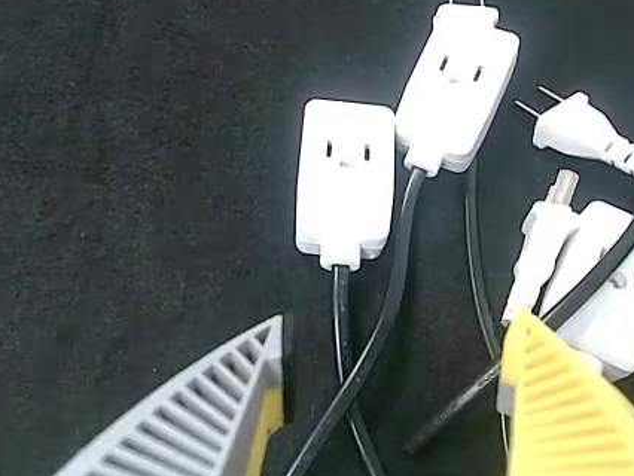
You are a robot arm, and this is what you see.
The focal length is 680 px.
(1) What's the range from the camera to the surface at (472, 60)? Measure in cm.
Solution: Somewhere near 22.3 centimeters.
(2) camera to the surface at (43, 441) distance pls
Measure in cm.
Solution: About 18.7 centimeters from the camera.
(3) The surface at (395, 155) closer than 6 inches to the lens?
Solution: no
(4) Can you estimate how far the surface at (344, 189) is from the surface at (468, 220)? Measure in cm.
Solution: 4.6 centimeters or so.
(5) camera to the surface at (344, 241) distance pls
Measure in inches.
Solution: I'd say 7.9 inches.
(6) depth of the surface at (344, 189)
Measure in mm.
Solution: Approximately 205 millimeters.
